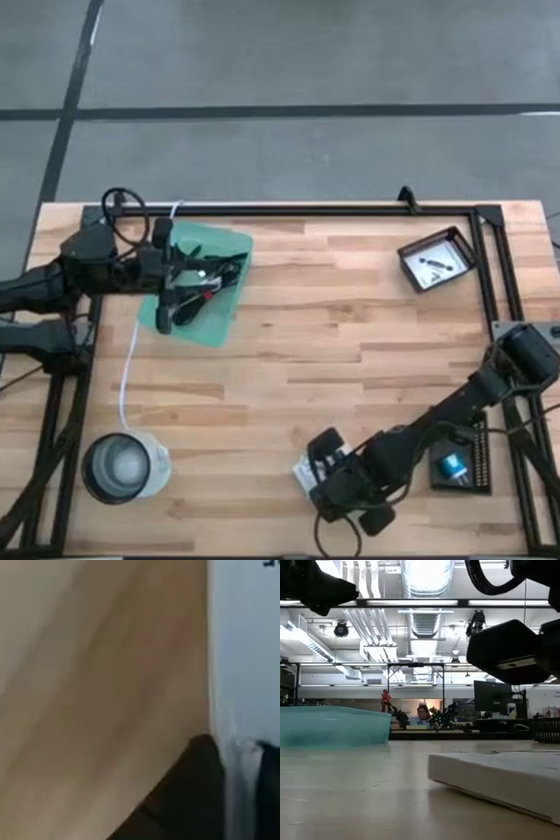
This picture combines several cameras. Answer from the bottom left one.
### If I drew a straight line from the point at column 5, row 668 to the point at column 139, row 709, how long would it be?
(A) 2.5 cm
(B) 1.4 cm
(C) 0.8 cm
(A) 2.5 cm

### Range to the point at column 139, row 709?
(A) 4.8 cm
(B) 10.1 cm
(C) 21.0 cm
(B) 10.1 cm

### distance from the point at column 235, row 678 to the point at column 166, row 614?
1.7 cm

